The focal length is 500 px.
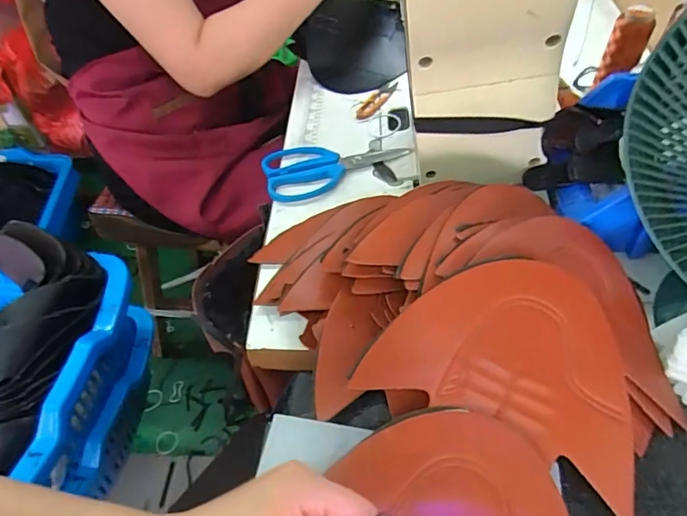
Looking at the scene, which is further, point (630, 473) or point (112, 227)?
point (112, 227)

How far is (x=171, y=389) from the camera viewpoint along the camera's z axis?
1.241 m

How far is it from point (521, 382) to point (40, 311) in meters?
0.610

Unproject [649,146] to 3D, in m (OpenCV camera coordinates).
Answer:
(0.207, -0.075, 0.347)

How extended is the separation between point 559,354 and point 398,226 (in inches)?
6.22

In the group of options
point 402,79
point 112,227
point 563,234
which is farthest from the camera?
point 112,227

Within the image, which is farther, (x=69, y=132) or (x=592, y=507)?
(x=69, y=132)

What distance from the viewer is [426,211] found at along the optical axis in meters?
0.433

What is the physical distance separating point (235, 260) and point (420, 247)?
0.292 m

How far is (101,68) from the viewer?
0.737 m

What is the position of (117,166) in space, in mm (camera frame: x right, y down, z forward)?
(-376, -151, 818)

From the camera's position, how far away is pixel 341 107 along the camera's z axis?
714mm

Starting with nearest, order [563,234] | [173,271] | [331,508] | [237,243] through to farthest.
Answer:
[331,508] → [563,234] → [237,243] → [173,271]

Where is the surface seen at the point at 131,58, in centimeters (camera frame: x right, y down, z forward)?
(-31.0, -29.1, 72.5)

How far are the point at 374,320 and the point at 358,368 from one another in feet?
0.200

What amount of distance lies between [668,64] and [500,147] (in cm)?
20.7

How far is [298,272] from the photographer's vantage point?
457 mm

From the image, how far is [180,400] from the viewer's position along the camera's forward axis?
4.041 ft

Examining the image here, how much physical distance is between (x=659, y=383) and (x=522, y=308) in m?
0.131

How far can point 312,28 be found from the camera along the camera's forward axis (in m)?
0.790

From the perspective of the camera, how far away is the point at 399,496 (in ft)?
1.044

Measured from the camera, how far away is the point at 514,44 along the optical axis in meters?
0.438

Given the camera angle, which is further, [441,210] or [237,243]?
[237,243]
